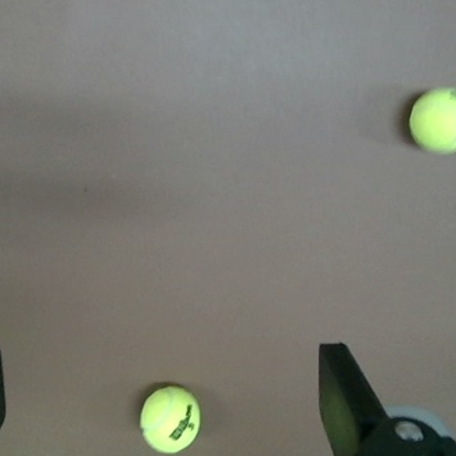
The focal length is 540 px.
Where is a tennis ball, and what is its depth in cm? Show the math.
Pixel: (169, 420)
Edges: (140, 419), (200, 419)
Apparent size = 200 - 140 = 60 px
Physical size ~ 6.7 cm
Distance from the camera = focal length * physical size / apparent size = 540 * 6.7 / 60 = 60.3 cm
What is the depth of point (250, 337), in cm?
64.3
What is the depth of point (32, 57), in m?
0.566
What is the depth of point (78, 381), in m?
0.637
